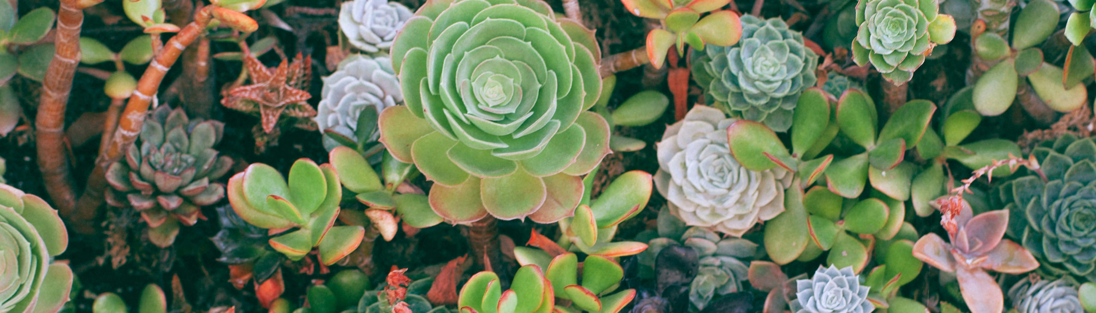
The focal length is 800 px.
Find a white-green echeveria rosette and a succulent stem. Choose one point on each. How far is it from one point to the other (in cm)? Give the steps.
White-green echeveria rosette: pixel (715, 176), depth ≈ 60.6 cm
Succulent stem: pixel (133, 118), depth ≈ 57.5 cm
Offset in the image plane ≈ 42.8 cm
Depth offset = 60.6 − 57.5 = 3.1 cm
Distance = √(offset in the image plane² + depth offset²) = √(42.8² + 3.1²) = 42.9 cm
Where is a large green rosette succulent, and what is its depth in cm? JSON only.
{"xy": [759, 72], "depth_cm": 58.8}
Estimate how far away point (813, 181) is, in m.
0.60
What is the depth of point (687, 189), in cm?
60.6
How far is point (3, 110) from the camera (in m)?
0.59
